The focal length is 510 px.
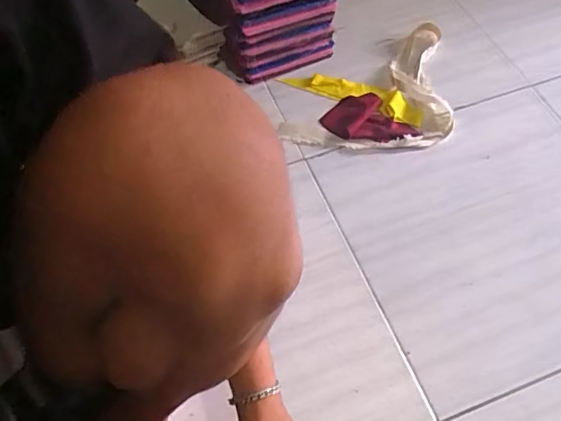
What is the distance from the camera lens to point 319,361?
2.013 ft

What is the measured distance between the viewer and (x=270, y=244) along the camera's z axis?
205 mm

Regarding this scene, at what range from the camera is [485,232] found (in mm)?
713

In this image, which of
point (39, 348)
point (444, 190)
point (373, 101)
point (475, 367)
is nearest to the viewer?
point (39, 348)

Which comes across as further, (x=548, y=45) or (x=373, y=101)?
(x=548, y=45)

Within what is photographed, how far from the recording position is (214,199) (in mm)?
188

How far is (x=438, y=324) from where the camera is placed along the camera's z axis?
2.096 feet

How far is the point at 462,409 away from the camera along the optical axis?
584 millimetres

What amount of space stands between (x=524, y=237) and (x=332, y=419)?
364mm

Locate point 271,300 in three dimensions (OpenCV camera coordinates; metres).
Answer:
(-0.004, 0.039, 0.224)

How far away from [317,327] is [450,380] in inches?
6.57

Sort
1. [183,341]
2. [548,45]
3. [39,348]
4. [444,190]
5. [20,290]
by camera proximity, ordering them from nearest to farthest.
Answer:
[183,341]
[20,290]
[39,348]
[444,190]
[548,45]

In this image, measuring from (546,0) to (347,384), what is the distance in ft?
2.771

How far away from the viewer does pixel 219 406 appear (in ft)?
1.962

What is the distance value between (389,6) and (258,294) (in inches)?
35.86

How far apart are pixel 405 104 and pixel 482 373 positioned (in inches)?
17.06

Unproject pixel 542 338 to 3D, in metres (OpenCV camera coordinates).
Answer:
(0.320, 0.156, 0.623)

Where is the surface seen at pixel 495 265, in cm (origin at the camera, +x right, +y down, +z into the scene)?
(28.8, 7.4, 68.3)

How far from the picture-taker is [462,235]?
71.2 centimetres

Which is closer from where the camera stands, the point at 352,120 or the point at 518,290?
the point at 518,290

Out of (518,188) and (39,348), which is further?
(518,188)

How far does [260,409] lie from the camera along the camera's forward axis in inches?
15.44

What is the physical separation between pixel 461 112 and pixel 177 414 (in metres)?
0.611
